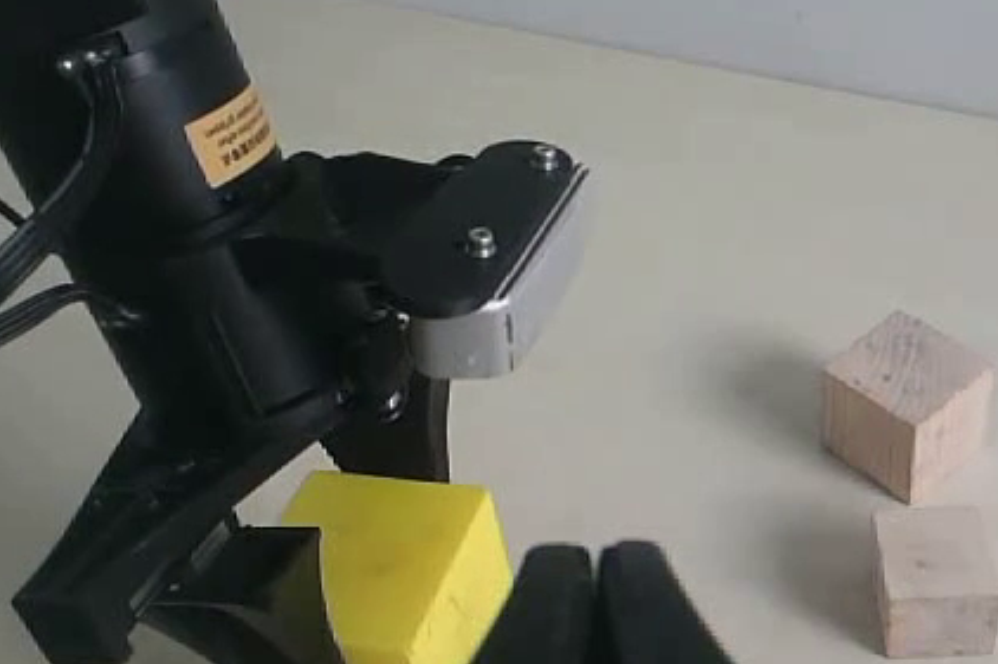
<question>In a mirrored copy of this image, which would be further right, the smallest tan cube at column 940, row 582 or the yellow cube at column 412, row 551?</question>
<answer>The yellow cube</answer>
<question>Would pushing the smallest tan cube at column 940, row 582 to the left, as seen from the camera, move it toward the yellow cube at column 412, row 551?</question>
<answer>Yes</answer>
